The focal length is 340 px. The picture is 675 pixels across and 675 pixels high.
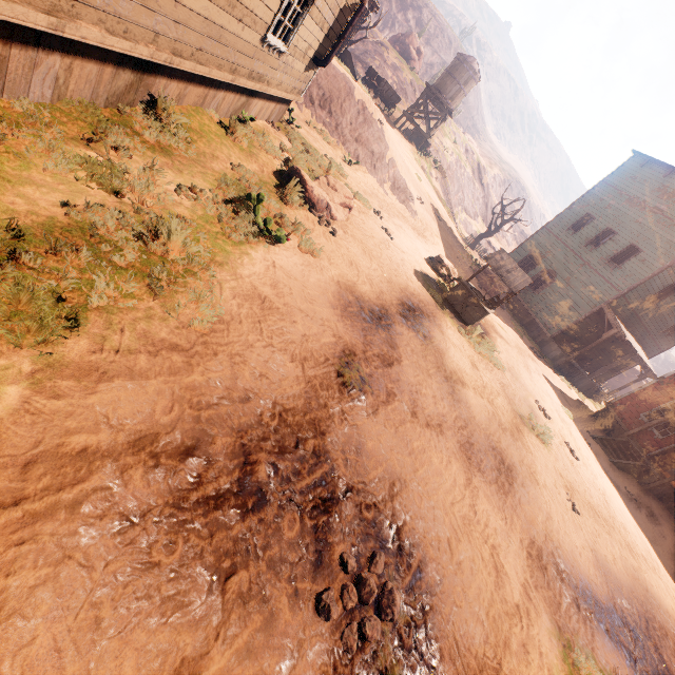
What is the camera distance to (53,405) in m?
2.21

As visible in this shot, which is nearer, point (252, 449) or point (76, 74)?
point (252, 449)

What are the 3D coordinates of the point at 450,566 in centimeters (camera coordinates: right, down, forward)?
(128, 259, 381)

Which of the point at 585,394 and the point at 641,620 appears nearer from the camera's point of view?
the point at 641,620

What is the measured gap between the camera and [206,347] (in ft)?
11.0

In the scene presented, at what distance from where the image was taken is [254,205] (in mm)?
5410

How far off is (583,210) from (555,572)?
24.5 m

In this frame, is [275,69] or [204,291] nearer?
[204,291]

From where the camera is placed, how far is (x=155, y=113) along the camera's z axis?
5312 millimetres

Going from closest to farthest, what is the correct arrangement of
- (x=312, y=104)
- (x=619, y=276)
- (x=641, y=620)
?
(x=641, y=620), (x=312, y=104), (x=619, y=276)

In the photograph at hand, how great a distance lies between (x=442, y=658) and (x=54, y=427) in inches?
145

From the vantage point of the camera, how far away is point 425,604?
3.27 meters

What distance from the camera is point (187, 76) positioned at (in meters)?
5.77

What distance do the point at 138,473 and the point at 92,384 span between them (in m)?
0.74

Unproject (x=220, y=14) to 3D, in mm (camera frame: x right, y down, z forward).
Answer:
(-1802, -4999, 5219)

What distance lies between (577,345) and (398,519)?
2255cm

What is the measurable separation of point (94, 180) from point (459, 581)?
5.96 meters

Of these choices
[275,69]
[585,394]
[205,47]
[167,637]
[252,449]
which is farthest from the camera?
[585,394]

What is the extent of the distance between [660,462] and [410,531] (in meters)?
18.8

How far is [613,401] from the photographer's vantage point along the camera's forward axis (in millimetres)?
17812

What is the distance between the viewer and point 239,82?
6.92m

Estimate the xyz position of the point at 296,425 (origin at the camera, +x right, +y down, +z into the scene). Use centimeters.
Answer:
(-43, 93, 356)

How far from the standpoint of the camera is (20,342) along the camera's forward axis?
2.27 metres
